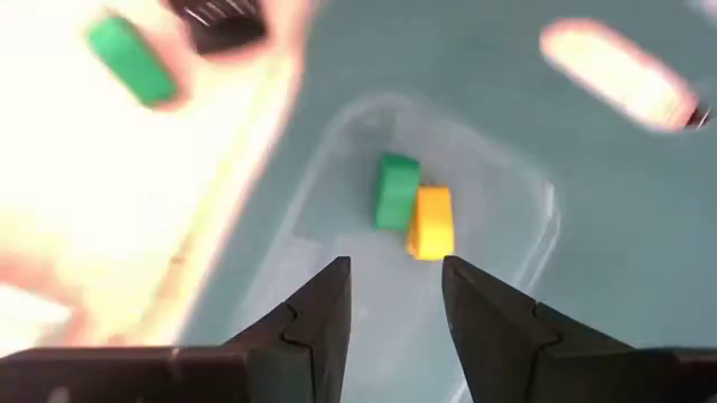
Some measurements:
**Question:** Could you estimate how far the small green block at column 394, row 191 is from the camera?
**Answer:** 0.177 m.

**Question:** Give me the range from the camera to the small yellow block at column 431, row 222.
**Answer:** 0.178 m.

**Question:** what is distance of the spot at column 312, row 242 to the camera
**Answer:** 0.198 m.

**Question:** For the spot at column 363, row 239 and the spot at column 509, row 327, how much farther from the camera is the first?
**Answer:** 0.136 m.

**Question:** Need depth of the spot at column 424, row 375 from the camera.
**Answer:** 0.223 m.

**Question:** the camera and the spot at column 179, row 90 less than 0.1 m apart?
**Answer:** No.

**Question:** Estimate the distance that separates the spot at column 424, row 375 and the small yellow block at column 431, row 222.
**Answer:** 0.107 m.

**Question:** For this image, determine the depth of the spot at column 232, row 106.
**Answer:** 0.180 m.

